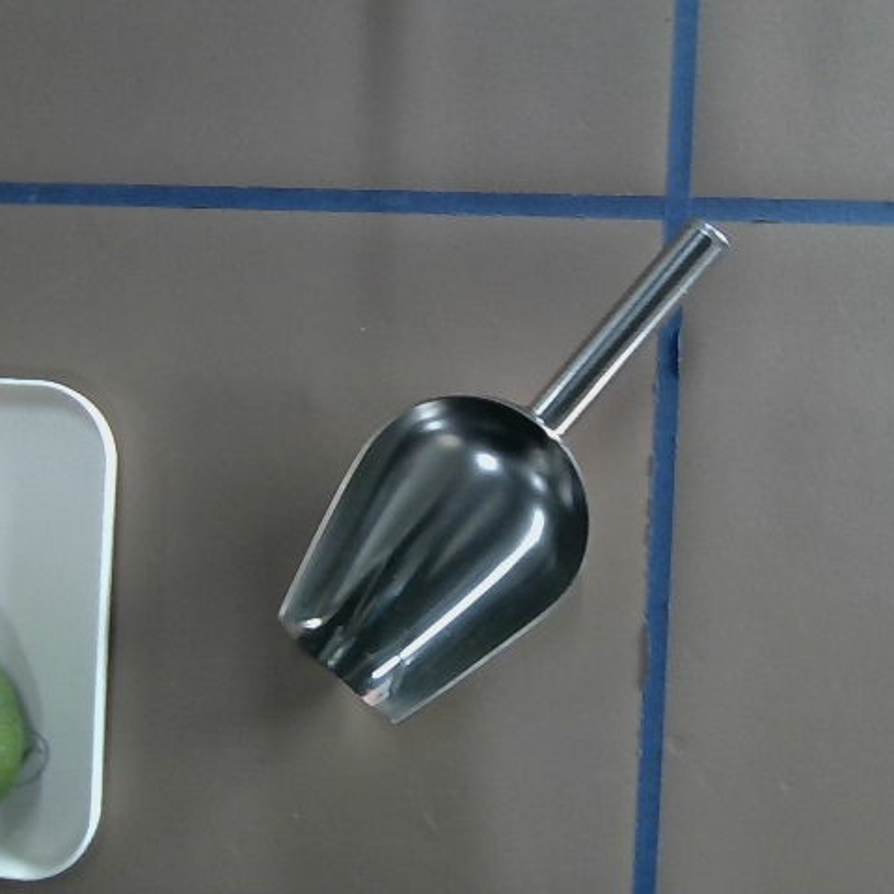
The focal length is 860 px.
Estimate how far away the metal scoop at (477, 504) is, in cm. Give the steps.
True span ≈ 23.4 cm
Endpoints: (332, 672), (715, 230)
Span in the image = √((715 − 332)² + (672 − 230)²) = 585 px
Distance from the camera = focal length × true span / span in the image = 860 × 23.4 / 585 = 34.4 cm
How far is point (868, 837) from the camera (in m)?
0.363
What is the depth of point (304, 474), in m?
0.383
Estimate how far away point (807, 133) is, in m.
0.363
